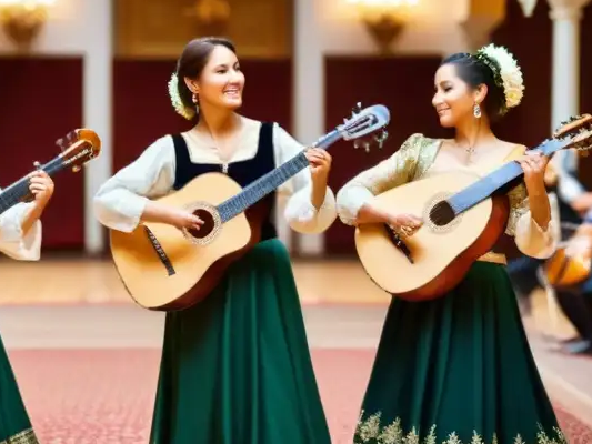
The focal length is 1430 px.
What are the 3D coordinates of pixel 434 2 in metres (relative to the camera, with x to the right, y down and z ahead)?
(1.43, -2.26, 14.76)

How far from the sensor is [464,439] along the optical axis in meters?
4.27

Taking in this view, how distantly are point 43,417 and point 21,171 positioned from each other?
27.2 feet

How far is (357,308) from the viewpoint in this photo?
11.2 m

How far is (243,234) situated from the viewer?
4.22m

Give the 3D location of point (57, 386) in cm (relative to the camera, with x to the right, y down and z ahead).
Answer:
(-129, 89, 766)

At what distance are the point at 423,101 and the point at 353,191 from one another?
34.8 feet

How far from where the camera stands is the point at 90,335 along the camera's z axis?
9.59 m

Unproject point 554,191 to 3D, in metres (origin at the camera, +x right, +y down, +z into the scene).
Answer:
(1.82, -0.22, 10.15)

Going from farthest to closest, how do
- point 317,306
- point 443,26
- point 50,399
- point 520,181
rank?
point 443,26
point 317,306
point 50,399
point 520,181

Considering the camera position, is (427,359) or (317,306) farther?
(317,306)

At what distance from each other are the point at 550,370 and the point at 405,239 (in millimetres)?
4259

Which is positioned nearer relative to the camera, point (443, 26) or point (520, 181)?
point (520, 181)

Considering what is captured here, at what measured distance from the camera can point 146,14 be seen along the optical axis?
14.9 meters

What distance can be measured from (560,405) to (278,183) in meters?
3.51

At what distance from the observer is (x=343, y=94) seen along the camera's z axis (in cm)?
1487

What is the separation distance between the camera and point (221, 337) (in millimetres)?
4245

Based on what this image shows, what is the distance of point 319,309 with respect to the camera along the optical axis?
36.3 ft

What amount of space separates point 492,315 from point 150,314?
6.72 metres

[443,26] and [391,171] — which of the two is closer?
[391,171]

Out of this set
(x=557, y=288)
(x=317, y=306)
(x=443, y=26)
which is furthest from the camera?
(x=443, y=26)

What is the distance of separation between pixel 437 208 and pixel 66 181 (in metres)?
10.8

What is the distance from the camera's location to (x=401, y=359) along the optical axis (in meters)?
4.40
